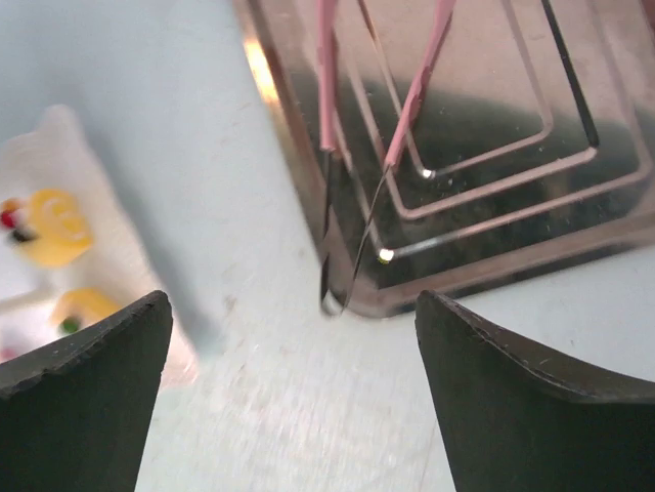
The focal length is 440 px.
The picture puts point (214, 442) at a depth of 354 millimetres.
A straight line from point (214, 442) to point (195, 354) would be 74 millimetres long.
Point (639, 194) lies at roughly 289 millimetres from the camera.
